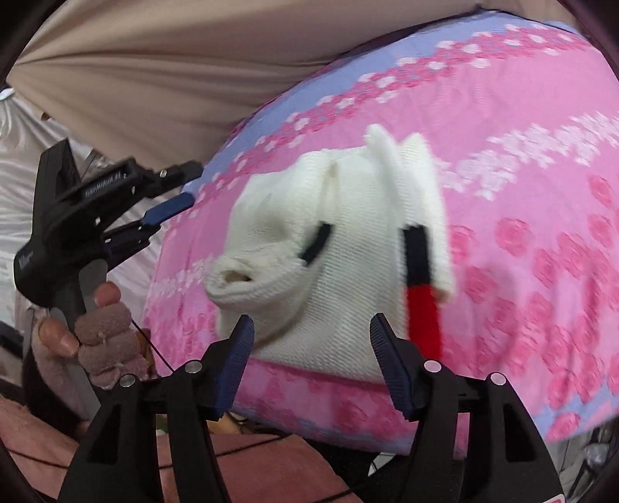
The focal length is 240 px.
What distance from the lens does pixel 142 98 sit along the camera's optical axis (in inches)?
19.60

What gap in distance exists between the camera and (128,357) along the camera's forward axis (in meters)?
0.145

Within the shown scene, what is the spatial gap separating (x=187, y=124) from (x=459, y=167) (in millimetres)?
827

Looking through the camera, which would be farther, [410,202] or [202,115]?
[202,115]

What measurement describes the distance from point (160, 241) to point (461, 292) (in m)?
0.954

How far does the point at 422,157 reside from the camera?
21.5cm

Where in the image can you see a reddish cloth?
(252,461)

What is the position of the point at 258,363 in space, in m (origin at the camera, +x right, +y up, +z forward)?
(-0.069, -0.139, 0.290)

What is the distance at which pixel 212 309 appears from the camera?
415 mm

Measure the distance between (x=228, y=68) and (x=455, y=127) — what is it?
0.619m

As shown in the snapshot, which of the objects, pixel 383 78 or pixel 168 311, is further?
pixel 168 311

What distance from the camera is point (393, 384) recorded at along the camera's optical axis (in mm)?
79

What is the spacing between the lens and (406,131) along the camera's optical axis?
0.269m

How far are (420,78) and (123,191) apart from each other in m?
0.436

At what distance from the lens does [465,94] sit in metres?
0.220

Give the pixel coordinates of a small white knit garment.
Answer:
(348, 240)

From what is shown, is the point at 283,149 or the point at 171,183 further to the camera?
the point at 283,149

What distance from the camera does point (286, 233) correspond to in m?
0.253

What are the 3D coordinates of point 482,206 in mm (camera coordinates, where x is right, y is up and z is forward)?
(162, 50, 180)
